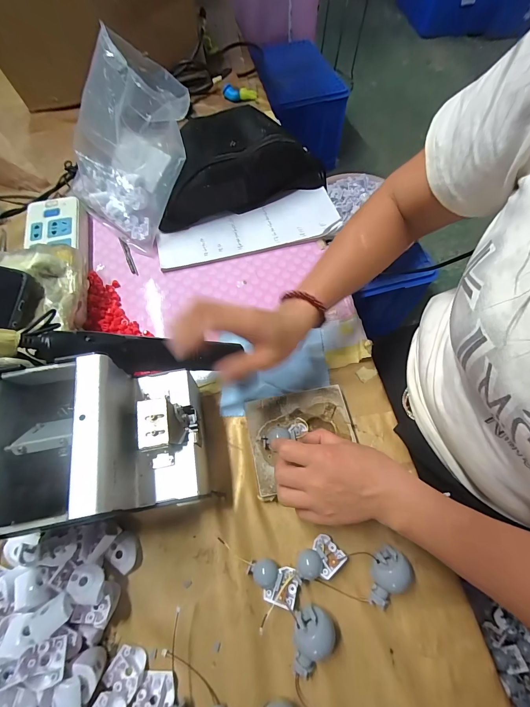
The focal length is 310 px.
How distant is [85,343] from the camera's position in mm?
290

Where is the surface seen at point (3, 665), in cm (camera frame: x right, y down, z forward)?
(-22.0, 26.2, 26.3)

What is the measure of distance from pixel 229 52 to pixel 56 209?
2.092ft

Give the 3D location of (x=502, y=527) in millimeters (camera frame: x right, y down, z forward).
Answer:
(193, 141, 254)

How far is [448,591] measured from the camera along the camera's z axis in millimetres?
319

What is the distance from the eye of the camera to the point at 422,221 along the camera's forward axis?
1.098 ft

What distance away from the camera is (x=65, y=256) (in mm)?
412

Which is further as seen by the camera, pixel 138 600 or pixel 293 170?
pixel 293 170

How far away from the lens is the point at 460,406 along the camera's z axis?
285 millimetres

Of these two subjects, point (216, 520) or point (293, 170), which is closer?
point (216, 520)

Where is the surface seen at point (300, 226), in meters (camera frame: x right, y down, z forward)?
(0.058, -0.206, 0.508)

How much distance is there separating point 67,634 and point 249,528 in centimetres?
17.9

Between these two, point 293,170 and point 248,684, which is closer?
point 248,684

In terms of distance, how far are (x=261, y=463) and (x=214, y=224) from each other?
384 millimetres

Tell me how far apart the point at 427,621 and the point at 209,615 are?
0.707 feet

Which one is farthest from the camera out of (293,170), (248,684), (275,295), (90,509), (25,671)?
(293,170)

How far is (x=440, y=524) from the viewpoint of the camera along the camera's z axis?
245mm

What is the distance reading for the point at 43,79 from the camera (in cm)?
70.5

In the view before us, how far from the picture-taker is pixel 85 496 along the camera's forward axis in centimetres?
22.0

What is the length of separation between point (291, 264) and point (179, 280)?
0.175 m

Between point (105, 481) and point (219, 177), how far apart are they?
17.08 inches

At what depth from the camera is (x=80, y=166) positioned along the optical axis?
1.738 feet

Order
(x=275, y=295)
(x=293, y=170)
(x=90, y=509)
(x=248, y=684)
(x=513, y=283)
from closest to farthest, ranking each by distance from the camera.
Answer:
(x=513, y=283) → (x=90, y=509) → (x=248, y=684) → (x=275, y=295) → (x=293, y=170)
